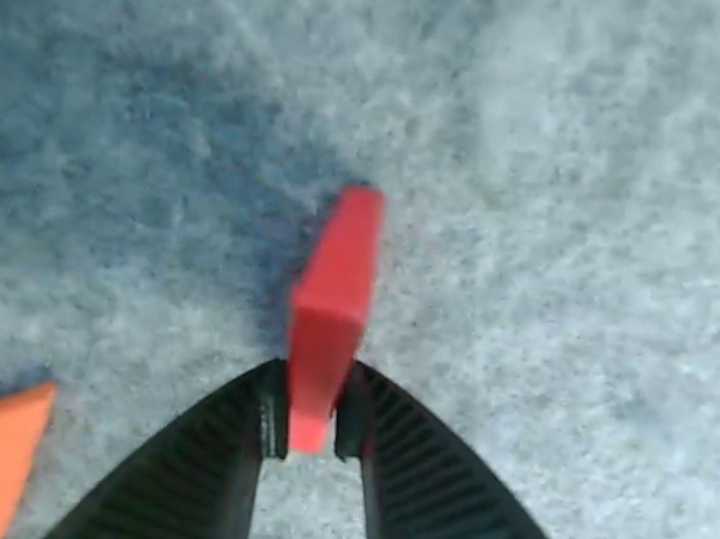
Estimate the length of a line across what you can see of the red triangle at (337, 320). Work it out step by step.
Actual span: about 1.2 cm
Edge pixels: (292, 313), (366, 325)
Span in the image = sqrt((366 - 292)^2 + (325 - 313)^2) = 75 px
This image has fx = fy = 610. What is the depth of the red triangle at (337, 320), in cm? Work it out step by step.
Distance from the camera = focal length * actual span / span in the image = 610 * 1.2 / 75 = 9.8 cm
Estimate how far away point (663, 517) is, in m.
0.159
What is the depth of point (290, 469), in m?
0.157
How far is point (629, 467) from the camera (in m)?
0.154
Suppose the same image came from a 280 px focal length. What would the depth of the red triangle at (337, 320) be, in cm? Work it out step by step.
Distance from the camera = focal length * actual span / span in the image = 280 * 1.2 / 75 = 4.5 cm
